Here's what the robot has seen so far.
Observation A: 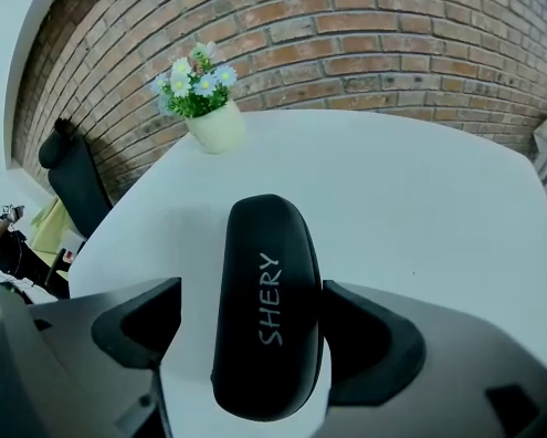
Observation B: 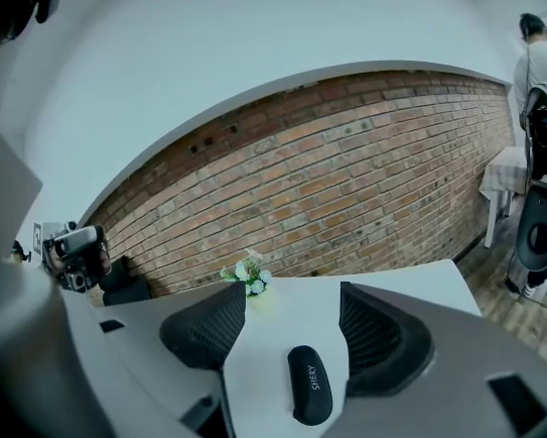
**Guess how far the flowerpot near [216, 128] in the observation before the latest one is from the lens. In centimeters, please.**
25.9 cm

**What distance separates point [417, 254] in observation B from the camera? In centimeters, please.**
69.6 cm

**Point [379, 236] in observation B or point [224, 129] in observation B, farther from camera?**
Point [379, 236] in observation B

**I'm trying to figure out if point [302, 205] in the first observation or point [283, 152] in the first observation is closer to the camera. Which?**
Point [302, 205] in the first observation

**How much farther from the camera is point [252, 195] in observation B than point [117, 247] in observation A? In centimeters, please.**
41.6 cm

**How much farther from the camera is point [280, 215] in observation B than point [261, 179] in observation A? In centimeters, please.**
42.5 cm

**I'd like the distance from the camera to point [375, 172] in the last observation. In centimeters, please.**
58.3 cm

